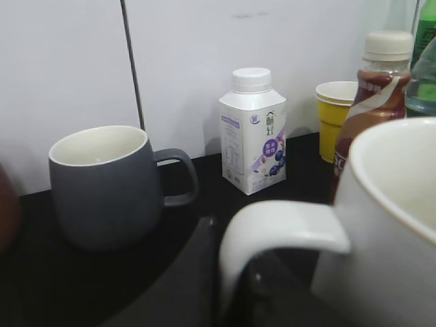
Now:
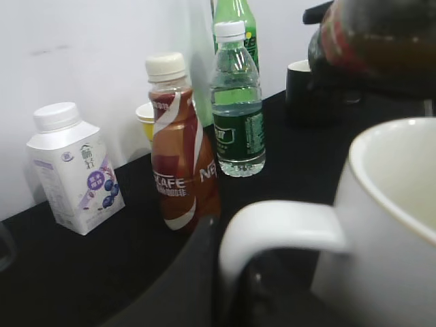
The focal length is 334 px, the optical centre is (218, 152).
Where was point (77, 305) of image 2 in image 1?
hidden
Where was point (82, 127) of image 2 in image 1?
[271, 95]
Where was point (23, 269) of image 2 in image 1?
[196, 208]
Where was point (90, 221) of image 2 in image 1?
[256, 184]
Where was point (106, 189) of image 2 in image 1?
[276, 159]
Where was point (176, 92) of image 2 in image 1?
[391, 75]
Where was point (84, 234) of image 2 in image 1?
[247, 194]
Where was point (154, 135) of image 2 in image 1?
[349, 117]
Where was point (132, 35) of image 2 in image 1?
[329, 9]
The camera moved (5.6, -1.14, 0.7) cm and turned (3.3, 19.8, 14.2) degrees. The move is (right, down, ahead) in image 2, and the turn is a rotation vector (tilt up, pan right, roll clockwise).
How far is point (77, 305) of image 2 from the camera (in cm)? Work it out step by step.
In image 1: hidden, so can't triangulate
Depth ~ 25.2 cm
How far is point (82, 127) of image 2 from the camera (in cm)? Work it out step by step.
In image 1: (271, 95)
Lens distortion: small
Without the rotation = (271, 95) rotated by (-3.3, -19.8, -14.2) degrees = (142, 117)
Parallax in x = 142 - 82 = 60 px
Pixels from centre = 142 - 218 = -76 px
Depth = (focal length * move right - pixels from centre * move ahead) / parallax = (334 * 5.6 - (-76) * 0.7) / 60 = (1870.4 - (-53.2)) / 60 = 1923.6 / 60 = 32.1 cm
